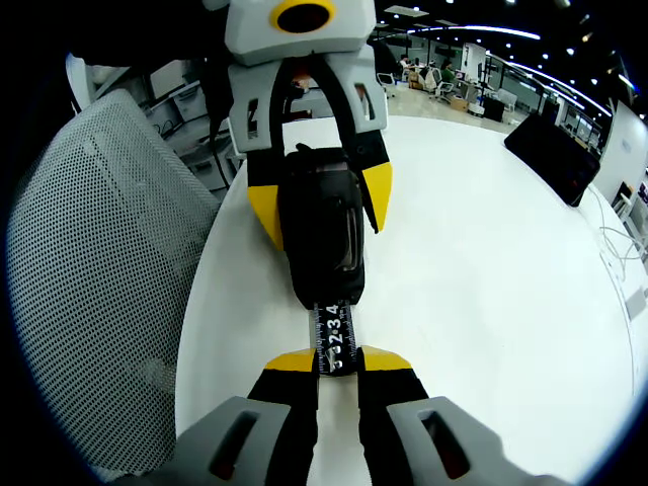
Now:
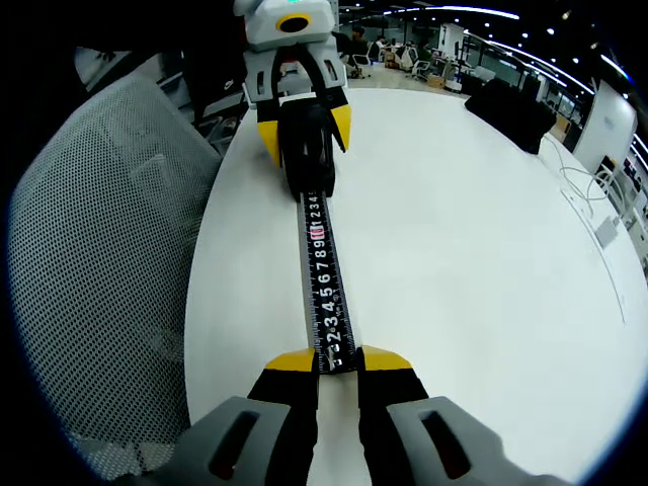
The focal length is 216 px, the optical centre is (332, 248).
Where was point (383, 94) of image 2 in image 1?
[415, 125]
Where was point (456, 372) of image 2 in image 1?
out of view
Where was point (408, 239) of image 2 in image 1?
[443, 375]
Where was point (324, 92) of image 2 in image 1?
[353, 140]
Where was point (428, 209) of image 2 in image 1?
[474, 322]
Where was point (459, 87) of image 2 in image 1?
[481, 111]
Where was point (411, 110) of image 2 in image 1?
[450, 150]
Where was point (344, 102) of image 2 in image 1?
[384, 159]
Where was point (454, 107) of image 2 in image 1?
[492, 145]
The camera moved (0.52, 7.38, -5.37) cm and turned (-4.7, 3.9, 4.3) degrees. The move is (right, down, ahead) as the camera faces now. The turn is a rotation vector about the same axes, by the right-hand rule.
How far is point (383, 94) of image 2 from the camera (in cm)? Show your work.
Match in image 1: (415, 125)
Lens distortion: too large to triangulate
Depth by eye ~ 40.9 cm
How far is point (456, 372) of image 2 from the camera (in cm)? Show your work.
Match in image 1: out of view, so can't triangulate
Depth by eye ~ 10.9 cm
